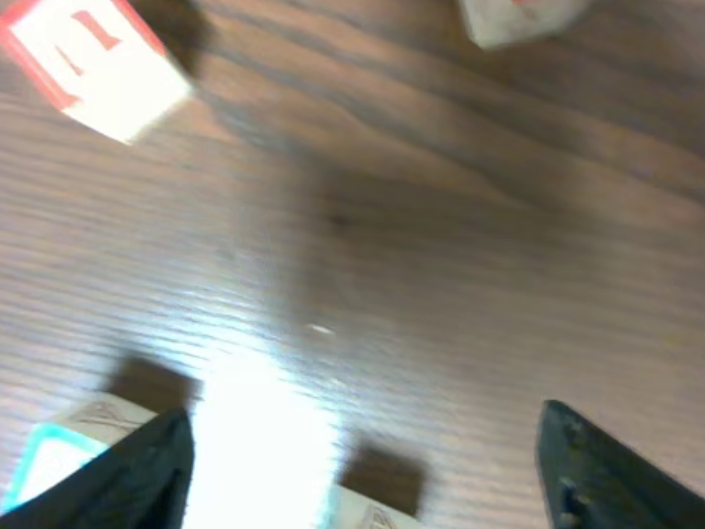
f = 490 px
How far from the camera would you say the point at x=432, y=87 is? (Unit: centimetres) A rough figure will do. 16 cm
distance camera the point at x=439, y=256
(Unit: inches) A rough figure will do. 6 in
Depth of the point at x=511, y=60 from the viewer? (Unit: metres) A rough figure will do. 0.16 m
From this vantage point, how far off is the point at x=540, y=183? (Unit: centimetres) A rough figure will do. 16 cm
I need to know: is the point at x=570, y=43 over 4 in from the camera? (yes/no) yes
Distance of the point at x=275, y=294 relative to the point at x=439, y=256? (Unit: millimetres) 54 mm
